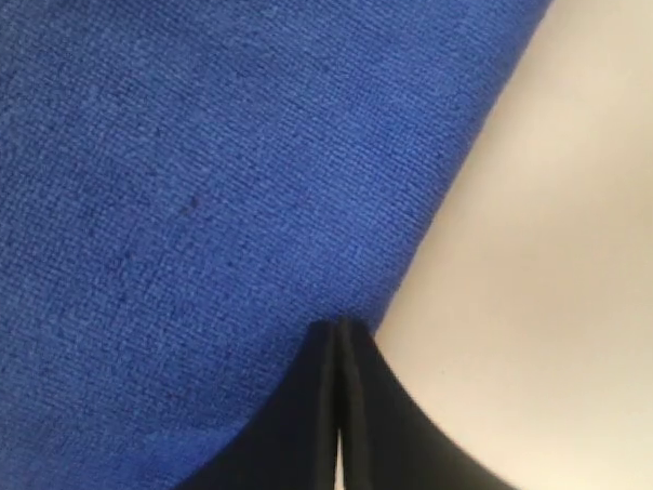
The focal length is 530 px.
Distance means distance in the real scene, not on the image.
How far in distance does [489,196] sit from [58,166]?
0.100m

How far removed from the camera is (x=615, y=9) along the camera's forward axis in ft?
0.475

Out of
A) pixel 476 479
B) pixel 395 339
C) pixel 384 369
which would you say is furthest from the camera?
pixel 395 339

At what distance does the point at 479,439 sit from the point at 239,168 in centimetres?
9.4

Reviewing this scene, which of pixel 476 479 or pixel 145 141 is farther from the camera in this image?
pixel 145 141

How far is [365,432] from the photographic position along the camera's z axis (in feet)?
0.249

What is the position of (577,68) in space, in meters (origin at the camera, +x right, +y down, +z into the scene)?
(0.068, -0.048, 0.142)

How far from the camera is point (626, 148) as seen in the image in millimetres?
149

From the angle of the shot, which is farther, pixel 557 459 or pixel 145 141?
pixel 557 459

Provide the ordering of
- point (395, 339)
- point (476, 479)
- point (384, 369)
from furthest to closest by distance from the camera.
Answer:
point (395, 339), point (384, 369), point (476, 479)

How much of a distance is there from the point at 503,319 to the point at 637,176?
5.7 centimetres

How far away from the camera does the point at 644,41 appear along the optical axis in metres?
0.148

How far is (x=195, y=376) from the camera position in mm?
115

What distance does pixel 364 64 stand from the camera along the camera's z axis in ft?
0.356

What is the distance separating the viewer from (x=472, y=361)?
14.0 cm

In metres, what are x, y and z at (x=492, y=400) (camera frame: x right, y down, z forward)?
(0.044, 0.041, 0.143)

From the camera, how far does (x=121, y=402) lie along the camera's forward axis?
0.370ft

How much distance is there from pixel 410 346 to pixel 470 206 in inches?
1.54

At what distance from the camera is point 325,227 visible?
4.47 inches

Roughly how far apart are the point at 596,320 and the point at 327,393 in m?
0.096

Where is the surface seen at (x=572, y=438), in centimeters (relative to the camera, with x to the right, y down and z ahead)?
(6.7, 5.3, 15.0)

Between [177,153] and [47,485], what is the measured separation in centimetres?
7.4

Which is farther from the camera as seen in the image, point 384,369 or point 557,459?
point 557,459
